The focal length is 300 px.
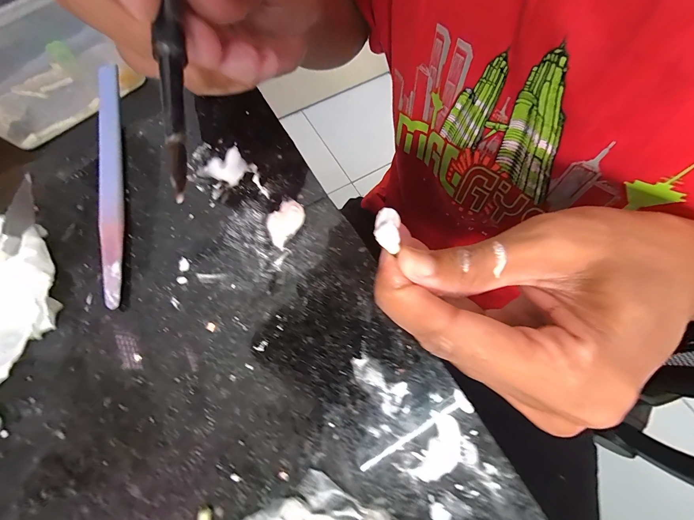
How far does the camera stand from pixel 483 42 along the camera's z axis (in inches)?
6.70

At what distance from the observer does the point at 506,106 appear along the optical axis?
0.586 feet

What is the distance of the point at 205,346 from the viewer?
0.11 m

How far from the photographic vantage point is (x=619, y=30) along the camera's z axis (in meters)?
0.12

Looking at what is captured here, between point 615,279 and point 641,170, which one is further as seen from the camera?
point 641,170

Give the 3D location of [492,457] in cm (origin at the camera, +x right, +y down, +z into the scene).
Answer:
(4.7, 6.4, 9.7)

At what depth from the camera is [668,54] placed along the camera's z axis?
0.385ft

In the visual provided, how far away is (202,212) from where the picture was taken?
0.13 metres

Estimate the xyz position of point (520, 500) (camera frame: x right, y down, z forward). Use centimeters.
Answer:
(5.4, 7.5, 9.3)

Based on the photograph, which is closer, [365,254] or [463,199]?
[365,254]

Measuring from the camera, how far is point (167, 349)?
0.367ft

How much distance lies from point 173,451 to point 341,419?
0.06m

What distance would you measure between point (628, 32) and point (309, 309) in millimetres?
168

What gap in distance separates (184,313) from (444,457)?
0.11 meters

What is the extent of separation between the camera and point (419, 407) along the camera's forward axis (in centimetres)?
10.3

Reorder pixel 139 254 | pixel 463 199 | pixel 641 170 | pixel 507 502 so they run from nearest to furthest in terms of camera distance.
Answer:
1. pixel 507 502
2. pixel 139 254
3. pixel 641 170
4. pixel 463 199

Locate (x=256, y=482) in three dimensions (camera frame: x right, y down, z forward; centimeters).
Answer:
(-2.9, 7.1, 9.6)

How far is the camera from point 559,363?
0.09 metres

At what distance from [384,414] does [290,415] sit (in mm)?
32

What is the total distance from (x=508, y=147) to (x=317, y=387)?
190mm

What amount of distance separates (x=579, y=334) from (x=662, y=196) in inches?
4.99

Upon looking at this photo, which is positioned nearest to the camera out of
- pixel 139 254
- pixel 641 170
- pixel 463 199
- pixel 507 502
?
pixel 507 502
